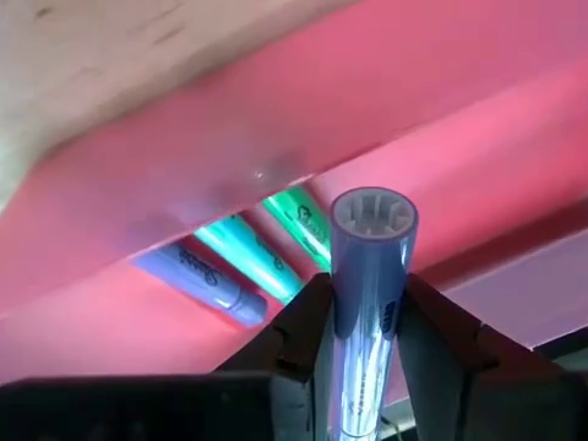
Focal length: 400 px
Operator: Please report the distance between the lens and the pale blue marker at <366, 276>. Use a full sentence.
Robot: The distance from the camera to the pale blue marker at <366, 276> is 82 mm.
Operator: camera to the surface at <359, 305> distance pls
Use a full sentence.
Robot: From where the picture was taken, the surface at <359, 305> is about 88 mm away.
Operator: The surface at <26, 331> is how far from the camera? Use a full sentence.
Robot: The distance between the camera and the surface at <26, 331> comes out to 127 mm.
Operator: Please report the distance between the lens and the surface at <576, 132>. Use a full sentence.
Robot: The surface at <576, 132> sits 180 mm from the camera.
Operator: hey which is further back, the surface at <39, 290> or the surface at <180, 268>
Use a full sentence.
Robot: Out of the surface at <39, 290> and the surface at <180, 268>, the one further from the camera is the surface at <180, 268>.
